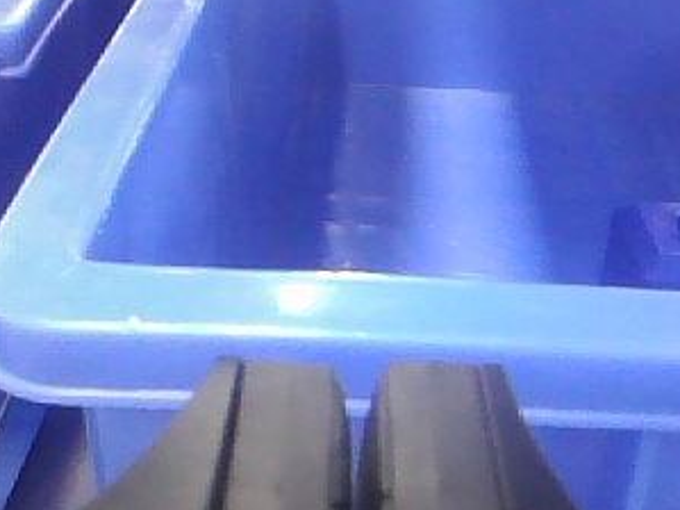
the spot at (308, 58) depth (from camera)	22.1 in
range offset the spot at (608, 33) behind the spot at (98, 358)	17.3 in
depth order the spot at (171, 344) vs the spot at (581, 105) - farther	the spot at (581, 105)
distance from the spot at (308, 58) to the spot at (383, 160)	2.5 in
the spot at (462, 10) camera depth	24.2 in
range to the spot at (383, 160)	22.4 in
